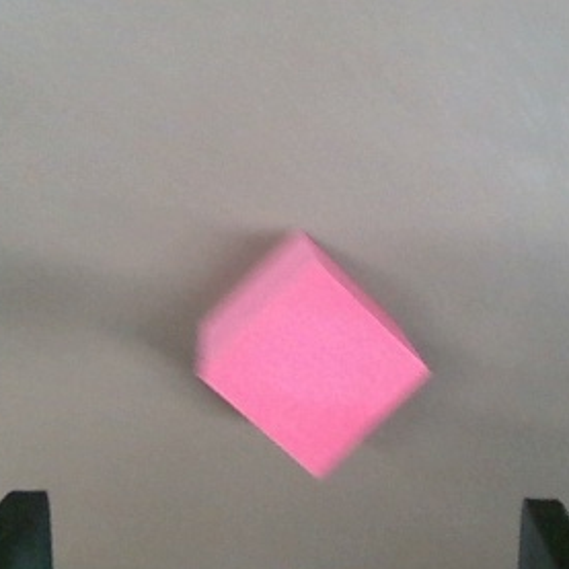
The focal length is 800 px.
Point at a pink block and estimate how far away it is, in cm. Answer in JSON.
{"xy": [300, 350], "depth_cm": 28.8}
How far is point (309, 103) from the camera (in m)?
0.334
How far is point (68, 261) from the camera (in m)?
0.331
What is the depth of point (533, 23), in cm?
34.1
